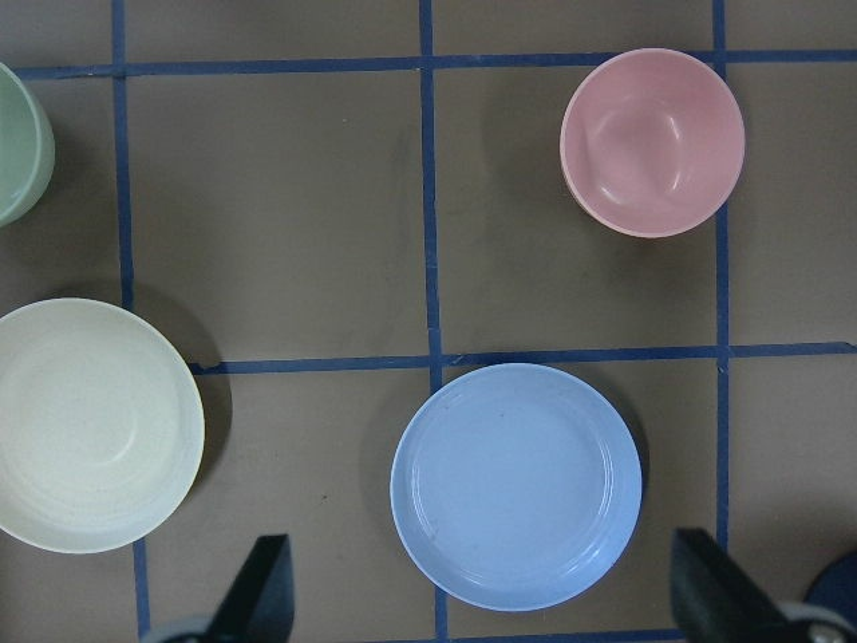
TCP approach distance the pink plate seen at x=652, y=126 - 0.353 m.
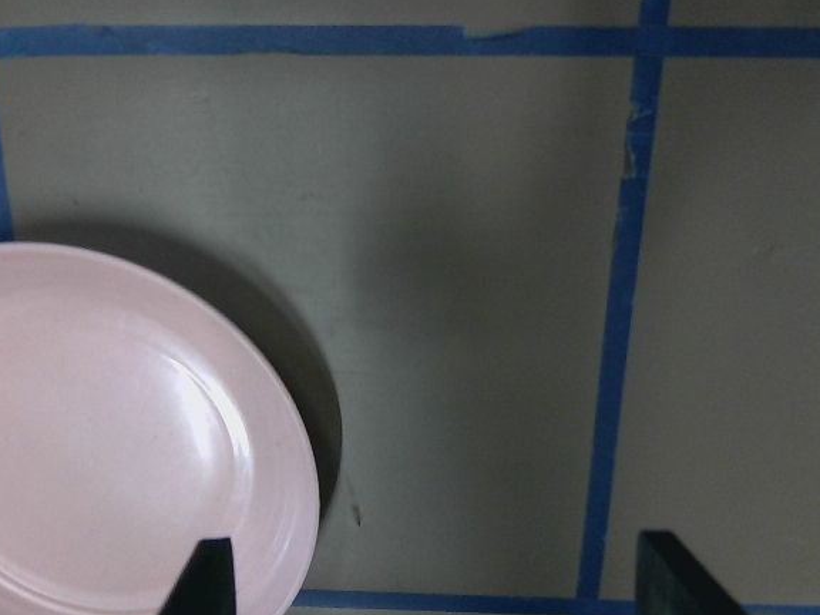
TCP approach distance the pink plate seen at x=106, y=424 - 0.101 m.
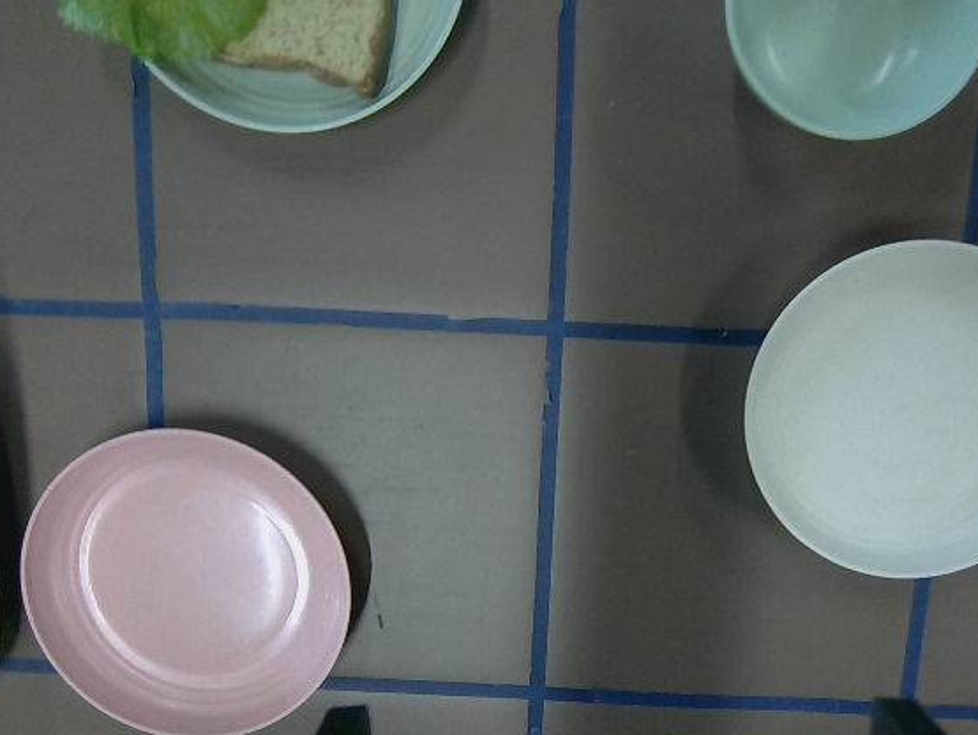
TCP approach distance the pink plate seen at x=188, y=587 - 0.358 m.
